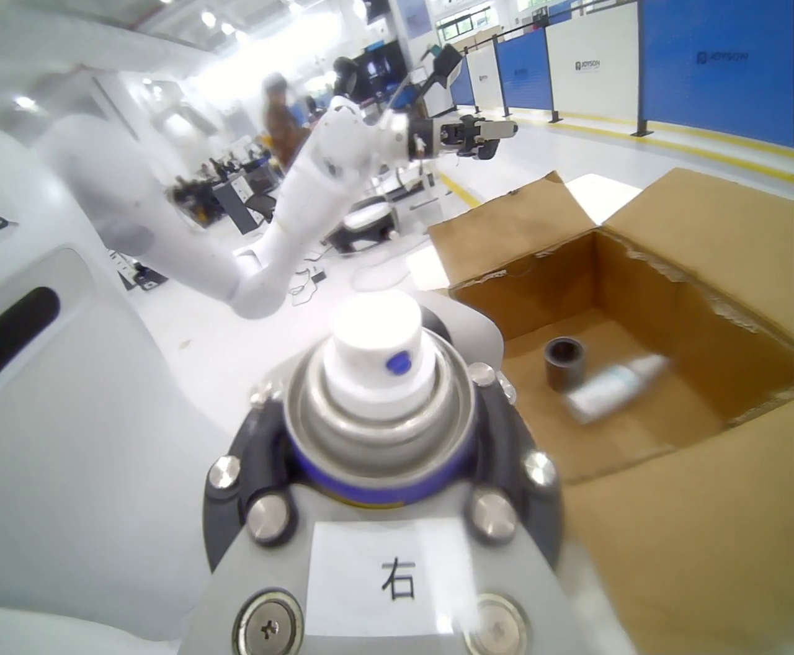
Could you tell me the width of the bottle?
=> Approx. 5.1 cm
Along the viewing direction, how far away is the bottle?
=> Approx. 37.1 cm
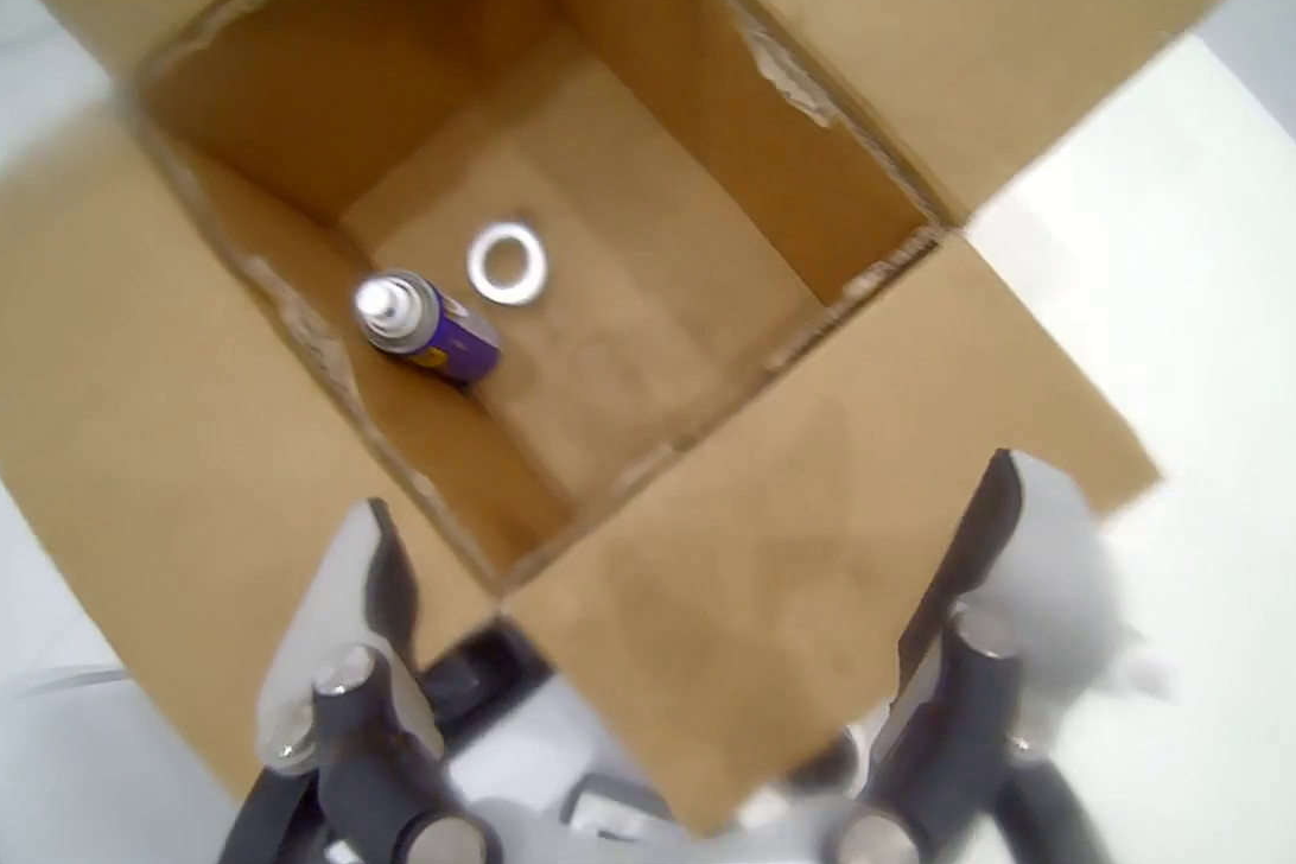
Could you tell me the width of the spray can?
=> Approx. 3.9 cm
Along the viewing direction, how far away is the spray can?
=> Approx. 28.7 cm
